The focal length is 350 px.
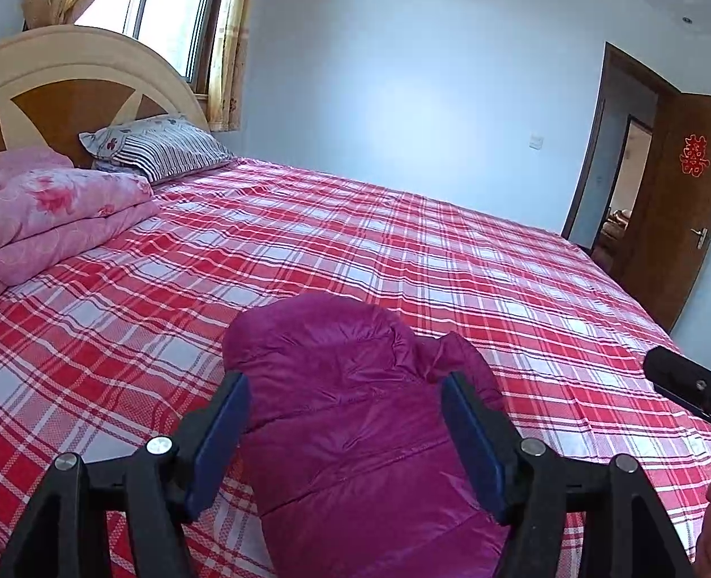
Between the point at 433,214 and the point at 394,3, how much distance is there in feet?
5.692

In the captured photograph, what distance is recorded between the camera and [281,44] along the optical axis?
6.434ft

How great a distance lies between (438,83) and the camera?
6.574 feet

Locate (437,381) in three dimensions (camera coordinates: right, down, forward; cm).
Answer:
(7.8, 8.7, 31.6)

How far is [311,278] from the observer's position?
0.599 meters

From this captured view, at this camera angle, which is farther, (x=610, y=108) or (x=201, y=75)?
(x=610, y=108)

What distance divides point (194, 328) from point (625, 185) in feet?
16.526

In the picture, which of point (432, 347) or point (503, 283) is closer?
point (432, 347)

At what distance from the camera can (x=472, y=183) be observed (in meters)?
2.288

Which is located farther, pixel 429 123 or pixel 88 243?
pixel 429 123

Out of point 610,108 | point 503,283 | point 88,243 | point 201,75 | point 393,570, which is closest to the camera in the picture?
point 393,570

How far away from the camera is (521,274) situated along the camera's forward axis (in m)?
0.837

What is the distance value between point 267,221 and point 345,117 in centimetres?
171.5

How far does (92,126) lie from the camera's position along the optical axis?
83.4cm

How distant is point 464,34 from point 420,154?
3.104ft

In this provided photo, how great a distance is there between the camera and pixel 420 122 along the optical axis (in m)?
2.144

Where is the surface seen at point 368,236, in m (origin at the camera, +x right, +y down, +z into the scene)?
(0.031, -0.129, 0.847)

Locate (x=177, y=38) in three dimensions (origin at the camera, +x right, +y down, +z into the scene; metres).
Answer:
(-0.905, -1.289, 1.272)

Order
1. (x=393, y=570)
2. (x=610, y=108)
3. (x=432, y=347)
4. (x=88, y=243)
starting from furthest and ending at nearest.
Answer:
(x=610, y=108)
(x=88, y=243)
(x=432, y=347)
(x=393, y=570)

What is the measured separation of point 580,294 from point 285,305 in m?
0.851

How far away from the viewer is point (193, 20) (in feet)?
4.245

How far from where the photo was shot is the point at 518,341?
54.5 cm

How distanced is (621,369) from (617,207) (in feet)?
14.589
